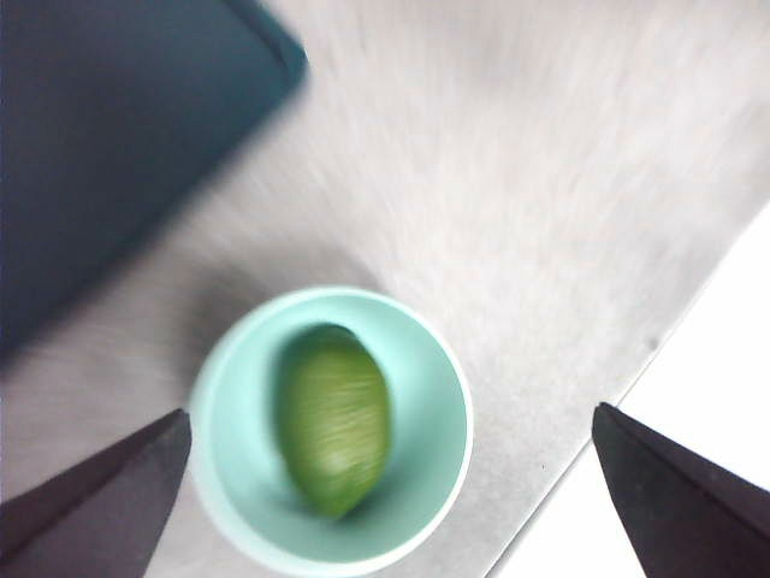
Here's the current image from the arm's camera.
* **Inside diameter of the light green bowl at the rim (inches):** 4.4 inches
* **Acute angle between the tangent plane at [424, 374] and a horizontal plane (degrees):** 57°
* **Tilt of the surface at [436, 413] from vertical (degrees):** 31°
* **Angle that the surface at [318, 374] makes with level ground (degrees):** 13°
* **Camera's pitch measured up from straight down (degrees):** 13°
